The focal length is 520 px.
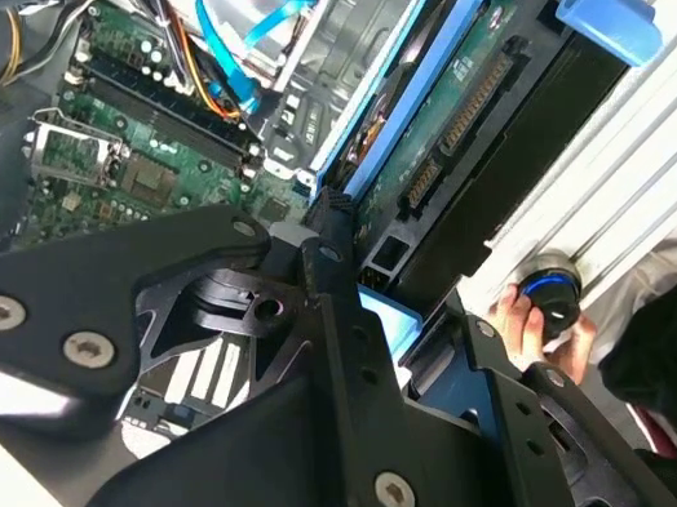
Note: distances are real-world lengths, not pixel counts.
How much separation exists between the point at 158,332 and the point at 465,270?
2.85 inches

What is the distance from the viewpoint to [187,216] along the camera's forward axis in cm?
10.3

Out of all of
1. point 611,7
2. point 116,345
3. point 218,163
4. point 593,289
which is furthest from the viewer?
point 593,289

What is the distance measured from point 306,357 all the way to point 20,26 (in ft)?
1.306

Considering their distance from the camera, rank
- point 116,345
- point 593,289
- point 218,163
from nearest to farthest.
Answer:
point 116,345 → point 218,163 → point 593,289

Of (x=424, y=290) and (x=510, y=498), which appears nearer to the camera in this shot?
(x=510, y=498)

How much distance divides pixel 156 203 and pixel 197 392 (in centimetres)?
17.7

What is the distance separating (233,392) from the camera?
0.491m

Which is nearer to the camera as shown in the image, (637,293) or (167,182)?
(167,182)

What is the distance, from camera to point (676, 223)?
0.485 metres

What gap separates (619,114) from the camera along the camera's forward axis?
0.432m

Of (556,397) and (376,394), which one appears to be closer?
(376,394)

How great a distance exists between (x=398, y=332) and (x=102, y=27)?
37.5 cm

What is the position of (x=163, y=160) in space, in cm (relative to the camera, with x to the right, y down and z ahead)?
(-15.1, -8.0, 44.6)

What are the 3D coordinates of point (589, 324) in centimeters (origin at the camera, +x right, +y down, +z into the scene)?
(25.2, 7.1, 50.6)

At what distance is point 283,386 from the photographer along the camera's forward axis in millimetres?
82

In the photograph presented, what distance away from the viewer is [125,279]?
0.265 feet

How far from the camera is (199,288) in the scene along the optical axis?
10.4 centimetres

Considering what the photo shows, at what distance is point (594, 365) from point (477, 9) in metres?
0.912

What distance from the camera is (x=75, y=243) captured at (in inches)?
3.25

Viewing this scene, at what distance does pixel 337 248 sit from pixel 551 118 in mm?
55

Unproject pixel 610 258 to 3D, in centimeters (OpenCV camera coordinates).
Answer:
(27.3, 0.5, 50.8)

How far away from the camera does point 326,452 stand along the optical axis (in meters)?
0.068
